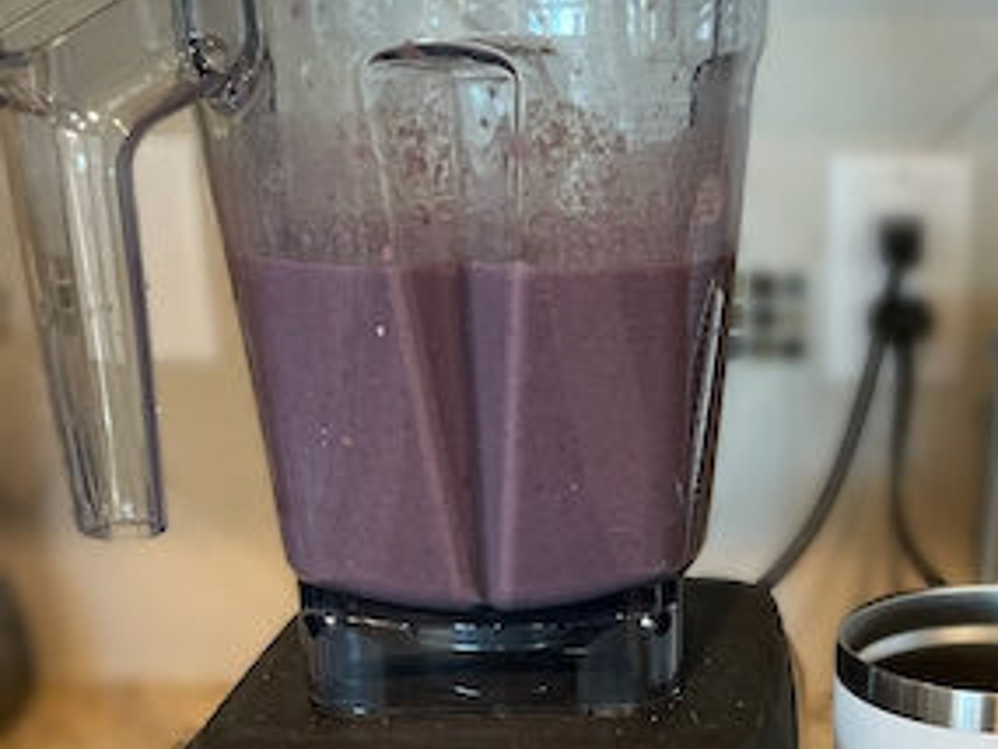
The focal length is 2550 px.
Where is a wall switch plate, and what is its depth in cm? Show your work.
Location: (180, 243)
Edge pixels: (169, 124), (187, 362)
Size in pixels = √((187 − 169)² + (362 − 124)²) = 239 px
Physical size ≈ 10.9 cm
Distance from the camera = focal length × physical size / size in pixels = 2550 × 10.9 / 239 = 116.3 cm
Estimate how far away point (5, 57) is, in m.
0.76
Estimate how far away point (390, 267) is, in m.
0.79
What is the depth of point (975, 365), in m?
1.17
